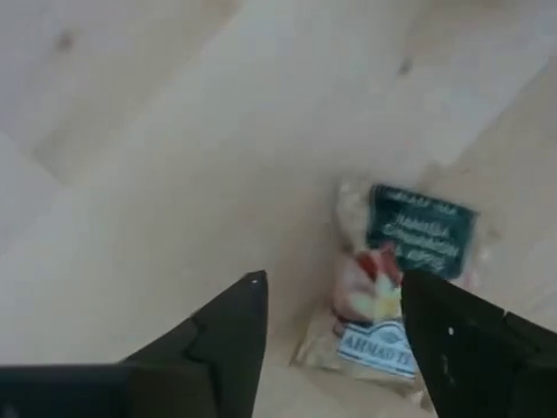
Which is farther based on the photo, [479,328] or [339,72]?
[339,72]

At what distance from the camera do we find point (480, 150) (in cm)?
14.3

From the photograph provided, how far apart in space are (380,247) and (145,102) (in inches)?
3.81

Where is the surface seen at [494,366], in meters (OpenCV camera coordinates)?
(0.036, 0.026, 0.061)

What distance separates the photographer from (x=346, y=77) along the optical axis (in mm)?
138

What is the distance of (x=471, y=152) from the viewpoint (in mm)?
143

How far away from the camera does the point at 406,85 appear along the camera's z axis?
0.140 metres

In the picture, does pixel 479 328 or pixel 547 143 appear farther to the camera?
pixel 547 143

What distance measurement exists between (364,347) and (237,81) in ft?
0.340

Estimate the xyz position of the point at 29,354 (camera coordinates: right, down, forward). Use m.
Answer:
(-0.091, 0.053, 0.141)

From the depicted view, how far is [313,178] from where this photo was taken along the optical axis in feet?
0.462

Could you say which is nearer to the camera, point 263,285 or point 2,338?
point 263,285

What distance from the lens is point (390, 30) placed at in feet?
0.452

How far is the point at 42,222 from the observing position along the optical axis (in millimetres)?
137

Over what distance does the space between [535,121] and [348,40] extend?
8.1 cm

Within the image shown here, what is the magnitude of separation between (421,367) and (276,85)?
0.338 feet

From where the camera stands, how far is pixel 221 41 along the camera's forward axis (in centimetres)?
13.5

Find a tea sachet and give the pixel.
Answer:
(398,289)
